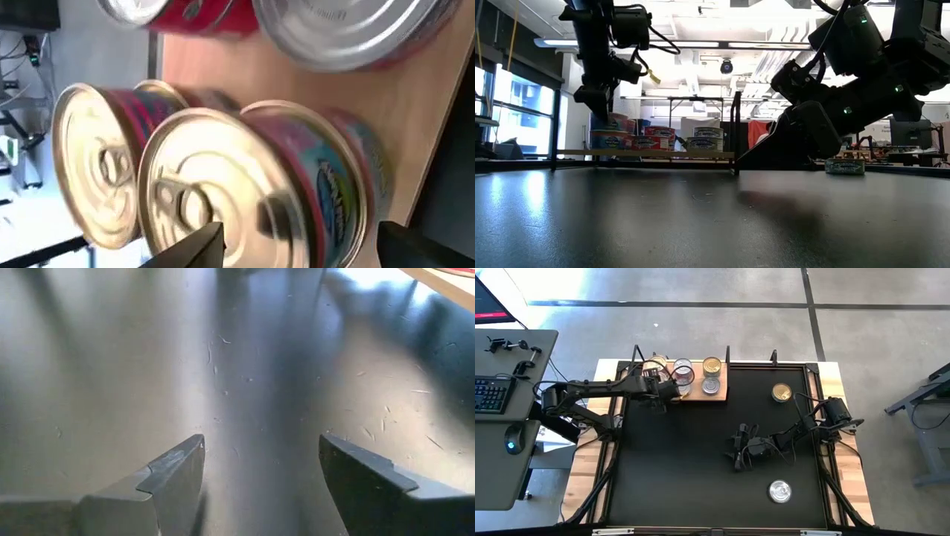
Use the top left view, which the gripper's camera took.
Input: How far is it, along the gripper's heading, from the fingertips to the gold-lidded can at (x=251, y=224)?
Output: 0.8 centimetres
